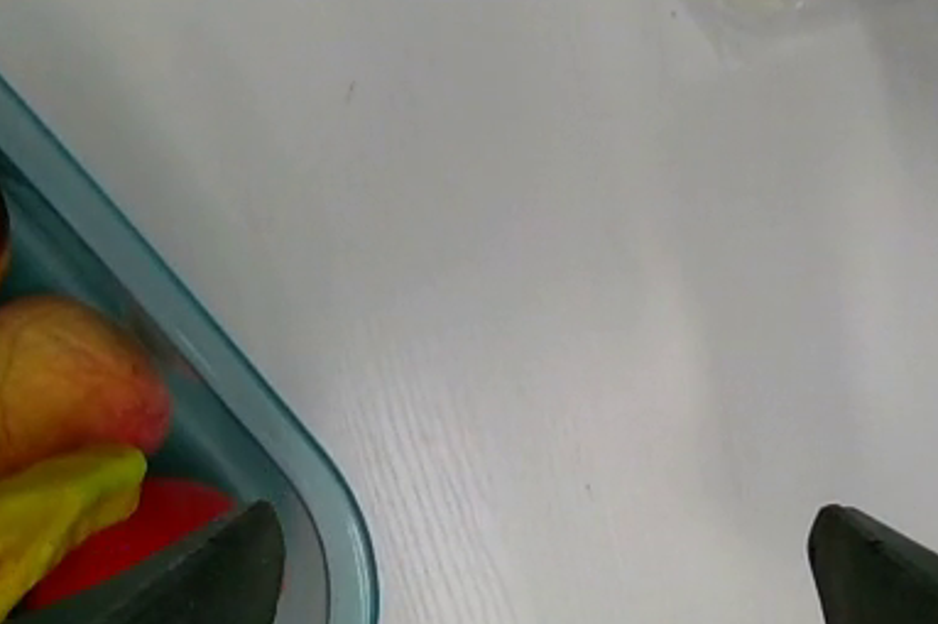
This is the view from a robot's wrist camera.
From the wrist camera view, how far is the bowl at <322, 544> from the fingertips? In millimeters, please.
165
